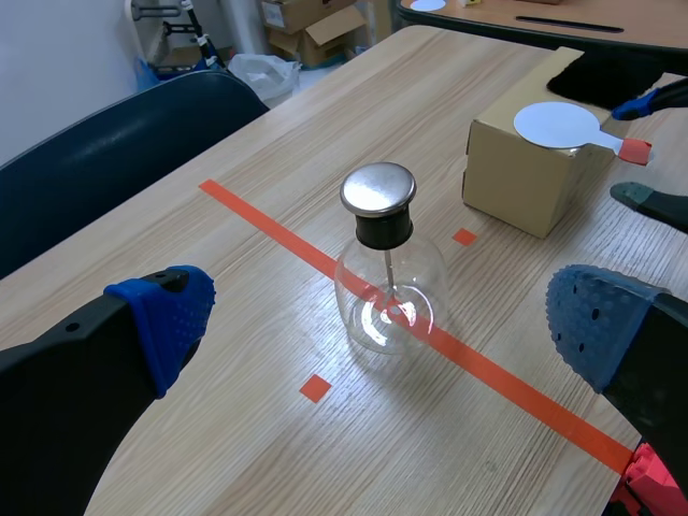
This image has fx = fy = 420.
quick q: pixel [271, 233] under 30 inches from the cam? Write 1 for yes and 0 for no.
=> 1
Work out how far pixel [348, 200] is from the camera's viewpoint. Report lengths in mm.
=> approximately 272 millimeters
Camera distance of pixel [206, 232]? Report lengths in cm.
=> approximately 49.8 centimeters
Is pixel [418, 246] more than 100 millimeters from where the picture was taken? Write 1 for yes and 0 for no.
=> 1
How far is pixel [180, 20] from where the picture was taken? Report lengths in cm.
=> approximately 215.2 centimeters
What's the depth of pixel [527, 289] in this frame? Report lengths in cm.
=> approximately 39.0 centimeters
